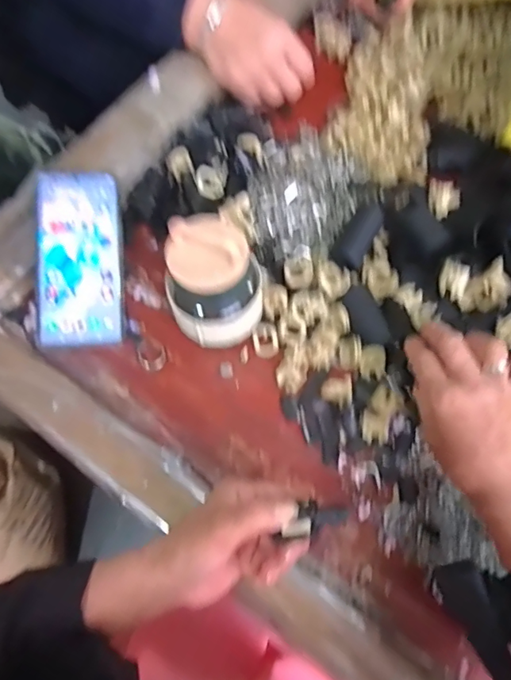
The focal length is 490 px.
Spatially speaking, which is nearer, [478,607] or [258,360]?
[478,607]

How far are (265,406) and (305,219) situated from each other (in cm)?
18.3

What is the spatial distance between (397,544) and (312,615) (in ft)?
0.28

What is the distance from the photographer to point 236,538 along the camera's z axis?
11.81 inches

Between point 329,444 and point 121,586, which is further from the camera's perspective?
point 329,444

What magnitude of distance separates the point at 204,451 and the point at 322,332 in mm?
147

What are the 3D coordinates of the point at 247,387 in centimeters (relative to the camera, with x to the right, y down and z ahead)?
(-0.7, 4.2, 43.1)

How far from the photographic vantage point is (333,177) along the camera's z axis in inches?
19.04

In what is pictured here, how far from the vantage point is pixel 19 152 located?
729 mm

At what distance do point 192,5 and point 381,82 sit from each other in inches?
8.25

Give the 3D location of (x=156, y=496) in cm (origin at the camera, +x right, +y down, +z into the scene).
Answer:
(-7.9, 12.5, 38.9)

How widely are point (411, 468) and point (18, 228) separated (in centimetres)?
41.5

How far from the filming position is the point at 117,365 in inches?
17.34

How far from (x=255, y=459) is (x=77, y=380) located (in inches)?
6.83

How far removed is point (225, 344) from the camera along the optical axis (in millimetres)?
416

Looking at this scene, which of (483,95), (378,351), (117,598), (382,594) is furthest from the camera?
(483,95)

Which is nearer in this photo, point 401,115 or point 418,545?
point 418,545

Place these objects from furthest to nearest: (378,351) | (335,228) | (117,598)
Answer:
(335,228) > (378,351) > (117,598)

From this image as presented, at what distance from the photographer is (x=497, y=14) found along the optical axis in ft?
1.65

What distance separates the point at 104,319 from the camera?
43.8cm

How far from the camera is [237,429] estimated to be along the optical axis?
1.378 ft

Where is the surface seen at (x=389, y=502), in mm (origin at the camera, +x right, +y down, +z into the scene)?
(107, 129, 389)

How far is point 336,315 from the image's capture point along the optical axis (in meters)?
0.44
